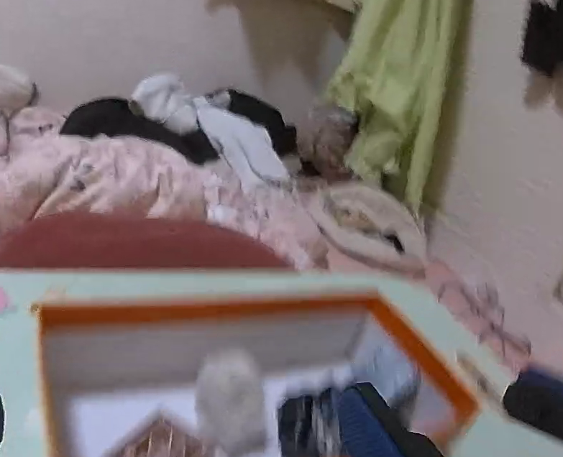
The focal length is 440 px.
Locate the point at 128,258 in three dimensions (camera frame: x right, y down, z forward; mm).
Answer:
(-142, 27, 393)

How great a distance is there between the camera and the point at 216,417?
23.4 centimetres

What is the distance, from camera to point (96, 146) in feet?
2.056

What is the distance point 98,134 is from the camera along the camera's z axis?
100.5 cm

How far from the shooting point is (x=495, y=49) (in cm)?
96.3

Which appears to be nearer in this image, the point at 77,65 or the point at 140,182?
the point at 140,182

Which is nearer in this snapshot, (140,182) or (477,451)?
(477,451)

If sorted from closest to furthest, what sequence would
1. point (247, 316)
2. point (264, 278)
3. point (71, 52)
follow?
point (247, 316) → point (264, 278) → point (71, 52)

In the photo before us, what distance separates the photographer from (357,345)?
33.7 centimetres

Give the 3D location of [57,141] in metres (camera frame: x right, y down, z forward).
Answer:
(-0.331, -0.138, 0.598)

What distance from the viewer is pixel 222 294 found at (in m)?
0.393

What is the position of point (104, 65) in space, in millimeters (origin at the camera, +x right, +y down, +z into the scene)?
(-508, -508, 1196)

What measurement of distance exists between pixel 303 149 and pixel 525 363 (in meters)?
0.892

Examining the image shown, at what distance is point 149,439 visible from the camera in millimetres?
211

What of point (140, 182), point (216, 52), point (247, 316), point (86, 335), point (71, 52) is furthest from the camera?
point (216, 52)

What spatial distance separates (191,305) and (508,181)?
3.122ft

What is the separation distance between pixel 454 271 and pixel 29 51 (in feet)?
4.401

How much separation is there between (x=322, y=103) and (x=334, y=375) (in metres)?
1.003

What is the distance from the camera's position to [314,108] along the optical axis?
48.29 inches

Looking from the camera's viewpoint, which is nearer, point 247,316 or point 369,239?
point 247,316

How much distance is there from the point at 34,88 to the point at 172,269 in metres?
0.984

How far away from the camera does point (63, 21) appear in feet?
3.588

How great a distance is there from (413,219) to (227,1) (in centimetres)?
86.7
